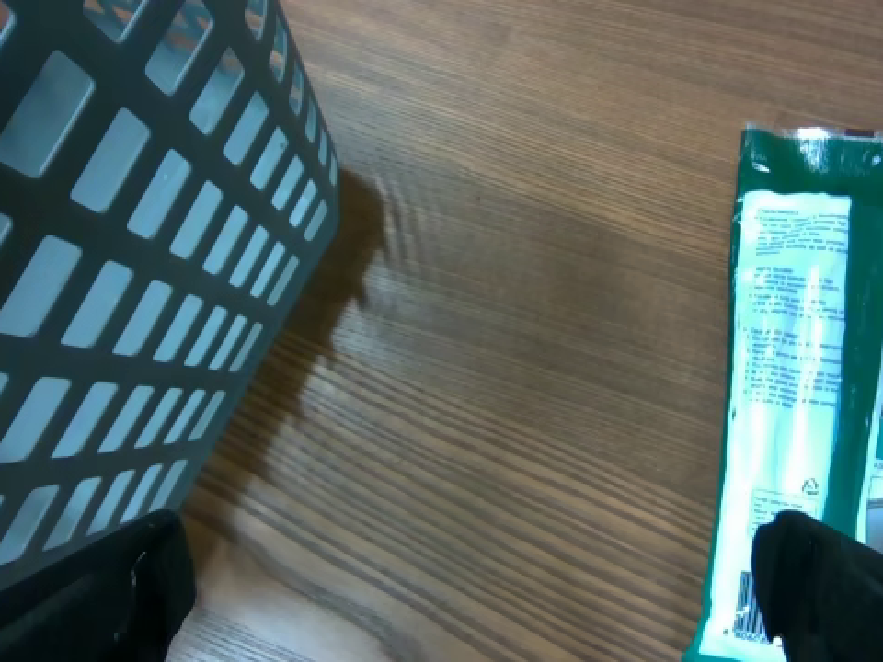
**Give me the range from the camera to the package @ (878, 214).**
0.304 meters

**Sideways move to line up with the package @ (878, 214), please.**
Right by 0.205 meters

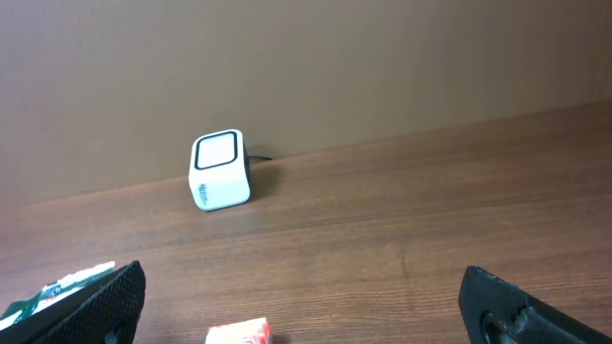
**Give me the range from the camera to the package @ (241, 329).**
0.275 meters

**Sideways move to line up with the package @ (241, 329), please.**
Left by 0.052 meters

